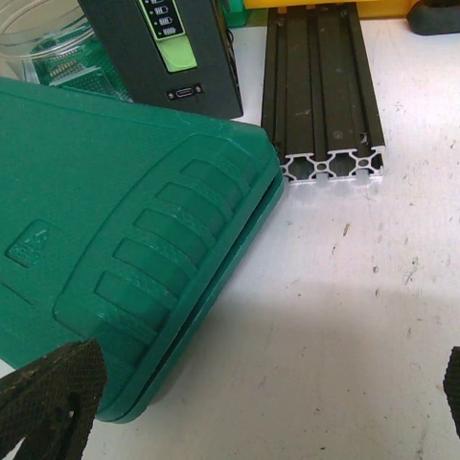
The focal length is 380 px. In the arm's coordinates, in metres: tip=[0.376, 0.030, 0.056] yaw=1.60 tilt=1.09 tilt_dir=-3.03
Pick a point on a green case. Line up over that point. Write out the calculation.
Green case: pixel (112, 213)
Going straight down, the gripper lands at: (300, 406)
Gap right in the image ≈ -0.060 m
Gap up in the image ≈ 0.058 m
Image right, in the arm's axes = (cos(yaw), sin(yaw)) = (cos(1.60), sin(1.60)) = (-0.029, 1.000)
Image up, in the arm's axes = (-sin(yaw), cos(yaw)) = (-1.000, -0.029)
Move = gap right · image right + gap up · image up = -0.060 · (-0.029, 1.000) + 0.058 · (-1.000, -0.029) = (-0.056, -0.062) m
Target = tip + move = (0.376, 0.030) + (-0.056, -0.062) = (0.320, -0.032) m
Length of the move = √((-0.056)² + (-0.062)²) = 0.084 m
Already lined up (within 0.02 m)? 0.084 ≥ 0.02, so no
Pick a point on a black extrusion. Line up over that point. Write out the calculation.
Black extrusion: pixel (321, 117)
Going straight down, the gripper lands at: (300, 406)
Gap right in the image ≈ 0.018 m
Gap up in the image ≈ 0.133 m
Image right, in the arm's axes = (cos(yaw), sin(yaw)) = (cos(1.60), sin(1.60)) = (-0.029, 1.000)
Image up, in the arm's axes = (-sin(yaw), cos(yaw)) = (-1.000, -0.029)
Move = gap right · image right + gap up · image up = 0.018 · (-0.029, 1.000) + 0.133 · (-1.000, -0.029) = (-0.134, 0.014) m
Target = tip + move = (0.376, 0.030) + (-0.134, 0.014) = (0.242, 0.044) m
Length of the move = √((-0.134)² + 0.014²) = 0.135 m
Already lined up (within 0.02 m)? 0.135 ≥ 0.02, so no
